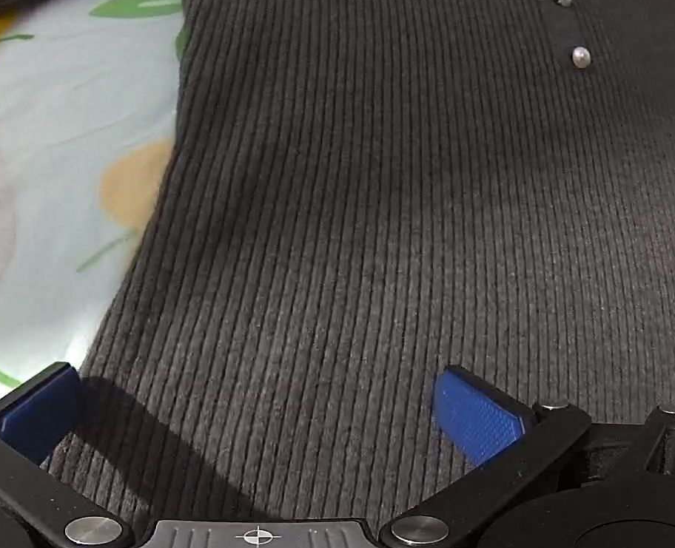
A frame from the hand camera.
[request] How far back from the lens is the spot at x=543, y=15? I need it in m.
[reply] Around 0.236 m.
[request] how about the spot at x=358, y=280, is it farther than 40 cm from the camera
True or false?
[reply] false
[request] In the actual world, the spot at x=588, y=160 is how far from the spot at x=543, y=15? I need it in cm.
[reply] It's about 8.5 cm.
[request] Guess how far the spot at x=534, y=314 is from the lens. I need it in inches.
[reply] Its depth is about 6.8 in.
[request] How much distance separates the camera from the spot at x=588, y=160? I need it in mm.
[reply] Somewhere near 203 mm.
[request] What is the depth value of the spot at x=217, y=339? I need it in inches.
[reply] The spot at x=217, y=339 sits about 6.4 in away.
